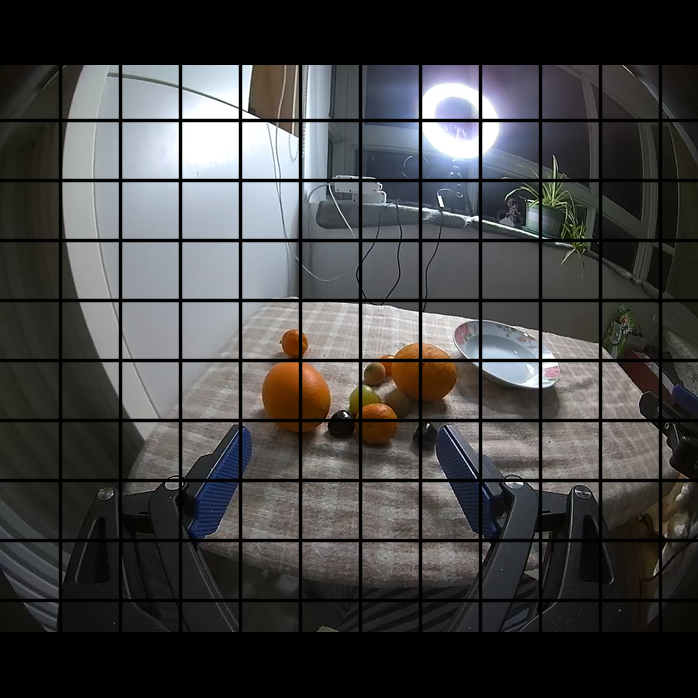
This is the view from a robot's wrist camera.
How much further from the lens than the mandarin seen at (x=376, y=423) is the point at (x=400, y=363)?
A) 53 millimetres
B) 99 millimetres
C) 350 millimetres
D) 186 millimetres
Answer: A)
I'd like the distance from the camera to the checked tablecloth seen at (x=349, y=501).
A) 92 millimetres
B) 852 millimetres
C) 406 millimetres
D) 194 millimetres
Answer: D)
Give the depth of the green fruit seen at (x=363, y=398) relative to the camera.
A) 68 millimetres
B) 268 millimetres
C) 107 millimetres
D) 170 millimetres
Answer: B)
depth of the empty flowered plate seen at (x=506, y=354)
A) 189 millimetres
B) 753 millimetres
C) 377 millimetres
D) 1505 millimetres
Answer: C)
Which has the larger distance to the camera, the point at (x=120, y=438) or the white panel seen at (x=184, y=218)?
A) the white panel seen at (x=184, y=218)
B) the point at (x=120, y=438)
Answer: A)
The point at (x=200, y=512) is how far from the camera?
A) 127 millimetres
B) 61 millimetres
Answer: B)
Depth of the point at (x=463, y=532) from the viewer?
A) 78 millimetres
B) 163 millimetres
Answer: B)
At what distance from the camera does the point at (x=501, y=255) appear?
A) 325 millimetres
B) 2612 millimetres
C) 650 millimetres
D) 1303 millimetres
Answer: C)
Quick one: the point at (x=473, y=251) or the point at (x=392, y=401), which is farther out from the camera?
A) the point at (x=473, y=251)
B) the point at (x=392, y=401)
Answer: A)
